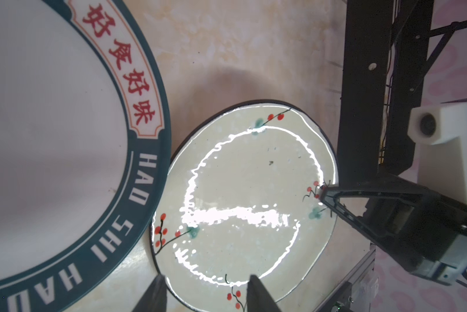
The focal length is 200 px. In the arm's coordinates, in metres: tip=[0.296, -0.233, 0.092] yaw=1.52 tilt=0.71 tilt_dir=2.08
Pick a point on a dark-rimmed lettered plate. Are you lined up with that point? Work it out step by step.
Dark-rimmed lettered plate: at (24, 136)
Where the gripper would land if lowered straight down: (147, 235)
Gap right in the picture ≈ -0.067 m
Gap up in the picture ≈ 0.070 m
Picture right, in the arm's axes = (cos(yaw), sin(yaw)) = (cos(1.52), sin(1.52)) = (0.051, 0.999)
Picture up, in the arm's axes = (-sin(yaw), cos(yaw)) = (-0.999, 0.051)
Move = gap right × picture right + gap up × picture up = -0.067 × (0.051, 0.999) + 0.070 × (-0.999, 0.051) = (-0.073, -0.063) m
Goal = tip + move = (0.296, -0.233) + (-0.073, -0.063) = (0.223, -0.296) m
Distance to move = √((-0.073)² + (-0.063)²) = 0.096 m
Lined up (within 0.02 m)? 0.096 ≥ 0.02, so no
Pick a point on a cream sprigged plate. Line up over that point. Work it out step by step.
Cream sprigged plate: at (242, 194)
Where the gripper would land if lowered straight down: (147, 235)
Gap right in the picture ≈ 0.094 m
Gap up in the picture ≈ 0.021 m
Picture right, in the arm's axes = (cos(yaw), sin(yaw)) = (cos(1.52), sin(1.52)) = (0.051, 0.999)
Picture up, in the arm's axes = (-sin(yaw), cos(yaw)) = (-0.999, 0.051)
Move = gap right × picture right + gap up × picture up = 0.094 × (0.051, 0.999) + 0.021 × (-0.999, 0.051) = (-0.016, 0.095) m
Goal = tip + move = (0.296, -0.233) + (-0.016, 0.095) = (0.280, -0.138) m
Distance to move = √((-0.016)² + 0.095²) = 0.096 m
Lined up already (within 0.02 m)? 0.096 ≥ 0.02, so no
